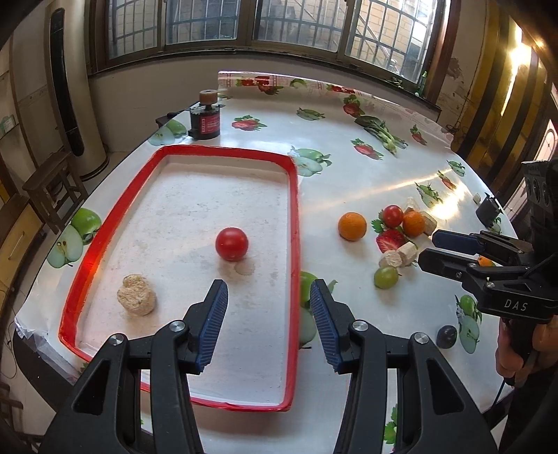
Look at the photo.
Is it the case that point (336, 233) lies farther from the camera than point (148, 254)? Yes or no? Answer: yes
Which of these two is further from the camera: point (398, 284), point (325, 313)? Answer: point (398, 284)
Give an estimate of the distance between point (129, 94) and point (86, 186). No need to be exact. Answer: about 85 cm
